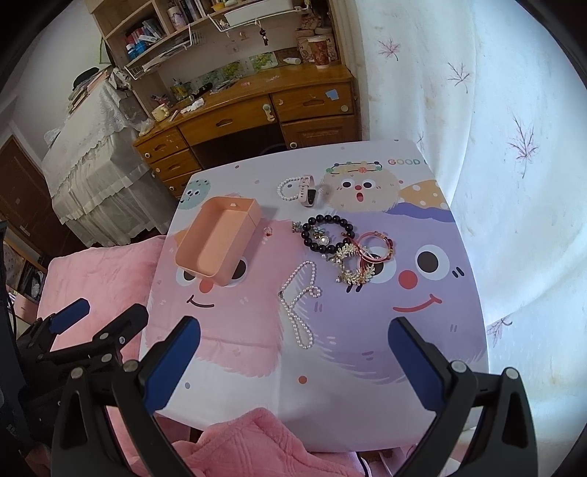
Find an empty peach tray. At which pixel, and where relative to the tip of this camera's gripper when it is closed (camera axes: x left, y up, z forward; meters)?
(217,240), offset (0.167, 0.062, 0.333)

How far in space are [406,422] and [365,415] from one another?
0.065 m

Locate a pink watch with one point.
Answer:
(307,191)

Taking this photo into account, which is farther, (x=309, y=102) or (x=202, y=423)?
(x=309, y=102)

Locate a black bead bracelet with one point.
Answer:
(327, 233)

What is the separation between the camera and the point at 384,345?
291 mm

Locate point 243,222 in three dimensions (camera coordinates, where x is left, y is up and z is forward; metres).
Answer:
(0.096, 0.057, 0.410)

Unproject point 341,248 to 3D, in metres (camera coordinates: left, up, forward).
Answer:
(-0.079, 0.008, 0.378)

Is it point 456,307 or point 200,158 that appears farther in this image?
point 200,158

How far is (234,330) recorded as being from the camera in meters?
0.357

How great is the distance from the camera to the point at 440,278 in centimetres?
31.5

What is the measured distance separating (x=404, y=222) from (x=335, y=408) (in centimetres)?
33.6

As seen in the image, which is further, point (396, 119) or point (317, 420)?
point (396, 119)

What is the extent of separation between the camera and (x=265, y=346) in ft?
1.087

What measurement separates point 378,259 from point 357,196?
155mm

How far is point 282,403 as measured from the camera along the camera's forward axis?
28.1 cm

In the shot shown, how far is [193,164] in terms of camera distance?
109.7cm

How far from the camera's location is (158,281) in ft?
1.484

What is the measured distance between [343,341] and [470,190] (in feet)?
1.029

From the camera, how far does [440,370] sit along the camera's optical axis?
0.208 ft

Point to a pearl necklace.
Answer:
[290,310]
